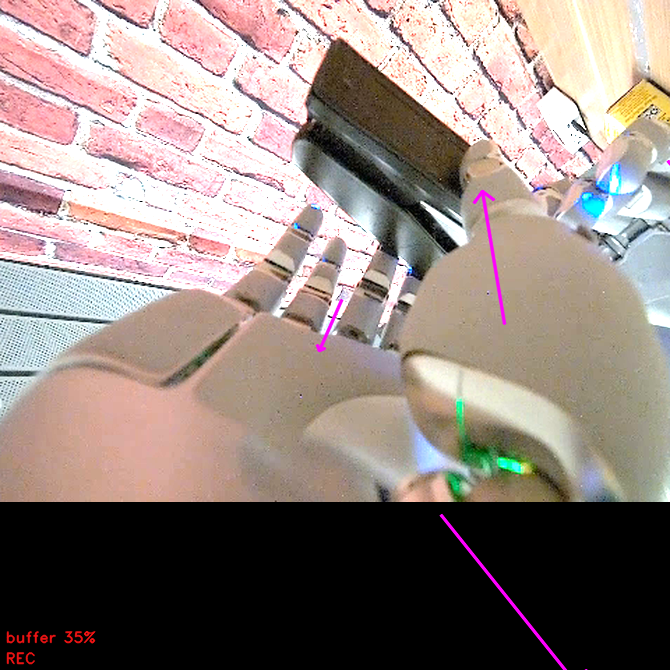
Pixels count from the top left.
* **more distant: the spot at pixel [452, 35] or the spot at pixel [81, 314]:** the spot at pixel [81, 314]
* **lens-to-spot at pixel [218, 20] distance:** 18in
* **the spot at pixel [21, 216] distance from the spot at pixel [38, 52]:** 11in
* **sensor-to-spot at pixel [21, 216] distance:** 23in
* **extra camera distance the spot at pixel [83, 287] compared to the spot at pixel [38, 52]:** 36in
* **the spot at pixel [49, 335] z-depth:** 48in
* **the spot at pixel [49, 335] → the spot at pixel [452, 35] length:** 59in
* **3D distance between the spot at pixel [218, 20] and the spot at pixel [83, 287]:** 51in
